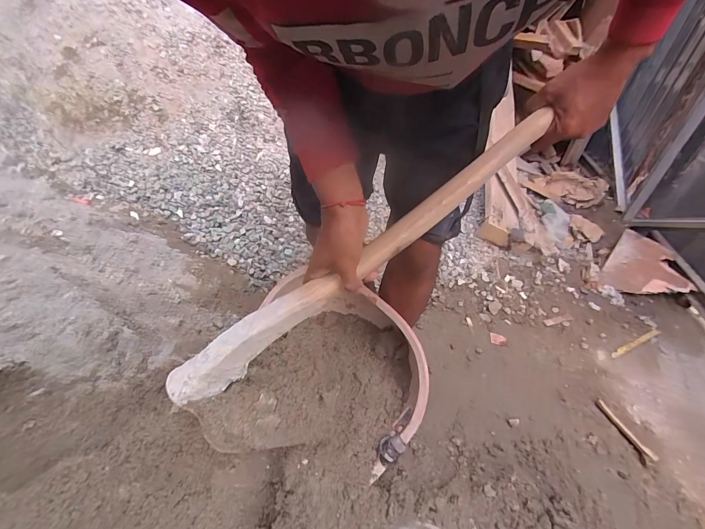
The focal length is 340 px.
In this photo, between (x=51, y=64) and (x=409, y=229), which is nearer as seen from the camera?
(x=409, y=229)

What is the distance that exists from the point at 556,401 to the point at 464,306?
1.229 ft

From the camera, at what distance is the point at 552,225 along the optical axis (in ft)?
4.954

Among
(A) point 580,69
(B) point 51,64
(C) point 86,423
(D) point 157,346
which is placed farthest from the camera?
(B) point 51,64

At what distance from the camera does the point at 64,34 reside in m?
1.199

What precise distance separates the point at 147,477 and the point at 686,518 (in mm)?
1204

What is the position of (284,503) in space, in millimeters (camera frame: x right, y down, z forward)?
(-114, 398, 568)

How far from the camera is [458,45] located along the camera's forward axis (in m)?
0.261

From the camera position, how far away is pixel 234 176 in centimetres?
117.4

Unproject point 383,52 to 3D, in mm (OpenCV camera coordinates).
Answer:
(23, -161, 258)

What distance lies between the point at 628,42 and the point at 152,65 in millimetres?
1407

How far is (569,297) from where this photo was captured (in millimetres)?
1304

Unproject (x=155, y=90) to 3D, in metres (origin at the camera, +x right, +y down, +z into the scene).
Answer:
(-0.697, -0.617, 1.207)

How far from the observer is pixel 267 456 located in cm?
60.0

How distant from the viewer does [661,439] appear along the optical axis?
959 millimetres

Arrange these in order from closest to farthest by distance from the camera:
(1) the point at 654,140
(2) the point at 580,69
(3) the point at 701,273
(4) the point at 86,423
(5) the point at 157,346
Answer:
1. (2) the point at 580,69
2. (4) the point at 86,423
3. (5) the point at 157,346
4. (3) the point at 701,273
5. (1) the point at 654,140

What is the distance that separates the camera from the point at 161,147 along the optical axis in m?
1.162

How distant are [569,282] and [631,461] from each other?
0.652m

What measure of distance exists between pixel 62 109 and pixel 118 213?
1.496 ft

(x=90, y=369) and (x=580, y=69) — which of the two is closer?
(x=580, y=69)

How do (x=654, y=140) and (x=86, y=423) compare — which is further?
(x=654, y=140)

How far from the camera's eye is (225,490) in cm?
58.5

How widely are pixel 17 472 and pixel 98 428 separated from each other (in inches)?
3.99
